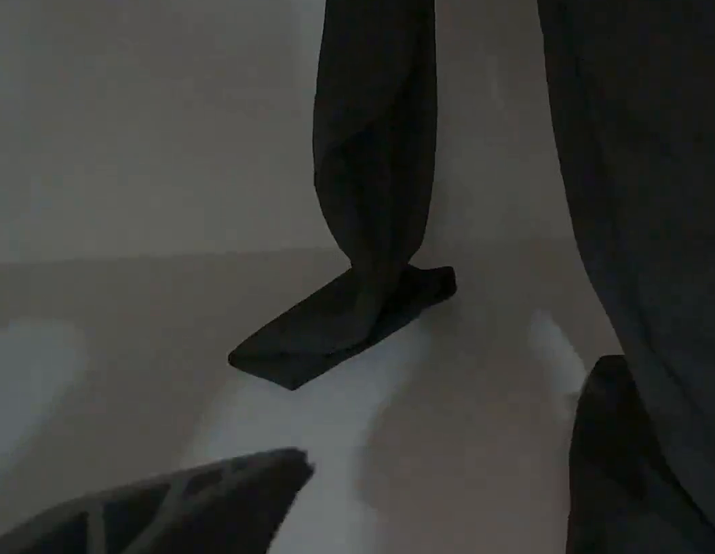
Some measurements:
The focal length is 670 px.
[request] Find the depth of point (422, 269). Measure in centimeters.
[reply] About 59.7 centimeters
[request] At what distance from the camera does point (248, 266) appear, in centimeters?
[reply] About 71.7 centimeters
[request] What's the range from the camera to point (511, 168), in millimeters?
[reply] About 661 millimeters
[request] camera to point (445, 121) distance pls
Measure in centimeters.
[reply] About 65.5 centimeters
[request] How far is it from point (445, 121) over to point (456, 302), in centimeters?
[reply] About 19.7 centimeters
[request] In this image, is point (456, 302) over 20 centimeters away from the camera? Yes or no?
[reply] Yes
